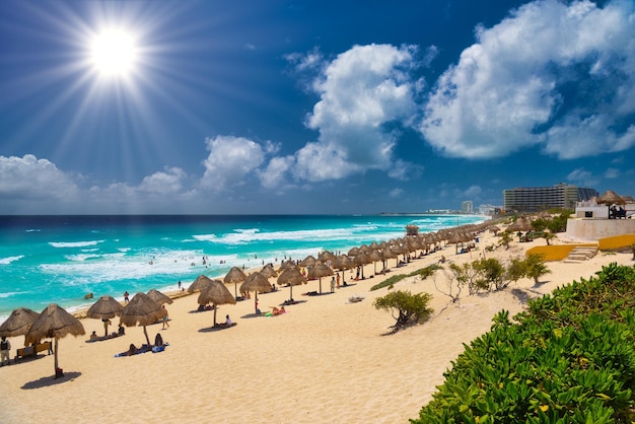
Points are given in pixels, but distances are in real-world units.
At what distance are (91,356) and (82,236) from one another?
78048 millimetres

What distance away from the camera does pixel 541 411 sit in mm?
2381

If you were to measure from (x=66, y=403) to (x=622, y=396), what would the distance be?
10.7 metres

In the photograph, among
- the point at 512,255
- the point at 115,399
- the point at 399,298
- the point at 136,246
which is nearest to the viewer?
the point at 115,399

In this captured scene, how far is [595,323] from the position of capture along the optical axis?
153 inches

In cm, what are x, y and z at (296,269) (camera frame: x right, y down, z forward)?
(-118, 325, 2022)

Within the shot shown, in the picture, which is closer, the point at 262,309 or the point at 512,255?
the point at 262,309

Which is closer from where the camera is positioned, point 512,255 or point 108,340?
point 108,340

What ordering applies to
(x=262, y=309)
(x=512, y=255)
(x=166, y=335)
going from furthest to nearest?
1. (x=512, y=255)
2. (x=262, y=309)
3. (x=166, y=335)

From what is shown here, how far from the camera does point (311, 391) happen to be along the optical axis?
7.14m

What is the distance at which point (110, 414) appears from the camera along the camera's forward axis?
7.48 meters

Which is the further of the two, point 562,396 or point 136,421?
point 136,421

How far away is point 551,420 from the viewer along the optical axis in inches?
92.8

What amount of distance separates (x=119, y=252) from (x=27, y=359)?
4050 cm

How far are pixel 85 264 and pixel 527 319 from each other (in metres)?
44.7

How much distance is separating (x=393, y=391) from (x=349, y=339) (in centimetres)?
457

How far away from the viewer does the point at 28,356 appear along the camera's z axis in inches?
536

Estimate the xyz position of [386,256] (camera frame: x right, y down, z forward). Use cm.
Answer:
(533, 338, 2738)

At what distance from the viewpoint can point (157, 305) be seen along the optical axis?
13359 mm

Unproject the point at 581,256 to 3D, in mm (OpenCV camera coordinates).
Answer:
(12824, 2141, 17328)

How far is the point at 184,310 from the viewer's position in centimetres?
2048

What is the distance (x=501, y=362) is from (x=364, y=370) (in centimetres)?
516

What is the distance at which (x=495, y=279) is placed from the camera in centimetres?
1237
